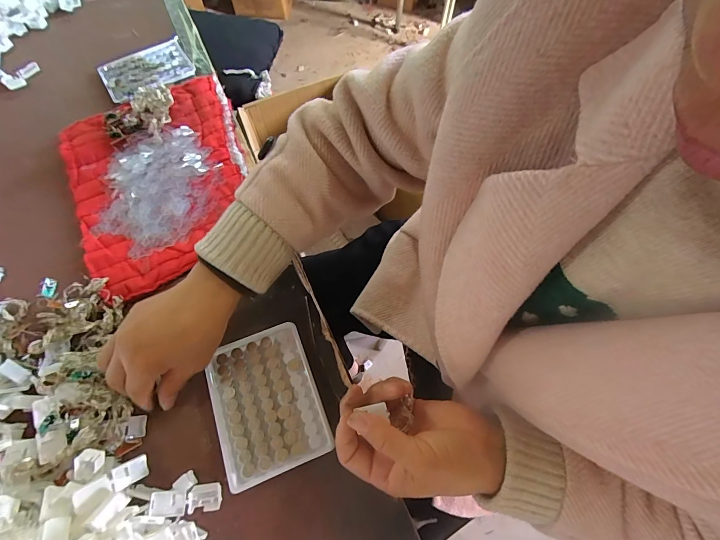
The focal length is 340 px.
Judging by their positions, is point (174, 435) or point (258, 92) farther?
point (258, 92)

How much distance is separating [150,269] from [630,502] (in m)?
0.50

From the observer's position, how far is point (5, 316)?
0.37m

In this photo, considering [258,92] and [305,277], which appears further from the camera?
[258,92]

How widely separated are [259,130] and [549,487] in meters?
0.91

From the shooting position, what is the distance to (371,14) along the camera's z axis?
1829 millimetres

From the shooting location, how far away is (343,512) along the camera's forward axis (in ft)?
1.01

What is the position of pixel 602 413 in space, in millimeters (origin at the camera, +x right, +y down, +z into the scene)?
(146, 86, 206)

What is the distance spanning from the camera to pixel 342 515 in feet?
1.01

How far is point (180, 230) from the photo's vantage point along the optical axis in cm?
41.7

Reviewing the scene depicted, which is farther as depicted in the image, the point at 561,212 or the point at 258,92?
the point at 258,92

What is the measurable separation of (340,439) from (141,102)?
494 mm

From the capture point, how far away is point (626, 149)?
153 millimetres

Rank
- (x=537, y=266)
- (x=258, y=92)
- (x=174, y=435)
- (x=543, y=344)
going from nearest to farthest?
(x=537, y=266), (x=543, y=344), (x=174, y=435), (x=258, y=92)

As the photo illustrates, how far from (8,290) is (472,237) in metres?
0.52

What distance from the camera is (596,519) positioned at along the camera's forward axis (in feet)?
0.84

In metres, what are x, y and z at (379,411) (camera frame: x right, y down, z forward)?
(0.015, 0.112, 0.271)

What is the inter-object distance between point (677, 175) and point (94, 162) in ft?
1.95

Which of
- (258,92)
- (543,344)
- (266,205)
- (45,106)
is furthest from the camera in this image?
(258,92)

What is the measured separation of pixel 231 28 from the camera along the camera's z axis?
2.968 ft

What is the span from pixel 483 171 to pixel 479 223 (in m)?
0.04

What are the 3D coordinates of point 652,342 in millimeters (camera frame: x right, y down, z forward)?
(145, 36, 169)

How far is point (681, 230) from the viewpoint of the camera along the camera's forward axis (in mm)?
155
